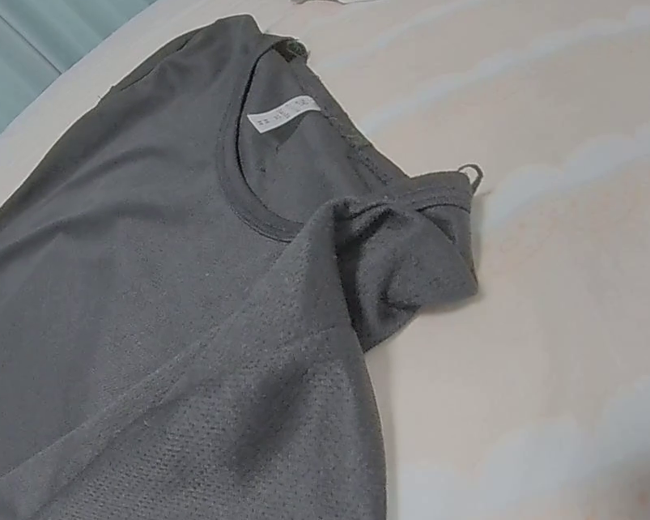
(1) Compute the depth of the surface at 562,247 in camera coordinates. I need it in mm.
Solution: Its depth is about 118 mm.
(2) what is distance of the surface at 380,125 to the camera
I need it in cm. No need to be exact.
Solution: Maybe 19 cm.
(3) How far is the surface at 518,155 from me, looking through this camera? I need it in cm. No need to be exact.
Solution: Approximately 15 cm.
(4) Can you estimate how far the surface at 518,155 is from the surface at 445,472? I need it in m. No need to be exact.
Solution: About 0.11 m, straight-line.
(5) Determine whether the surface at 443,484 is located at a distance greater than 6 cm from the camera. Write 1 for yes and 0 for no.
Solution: 1
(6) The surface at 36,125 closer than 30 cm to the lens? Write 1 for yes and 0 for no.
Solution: 0
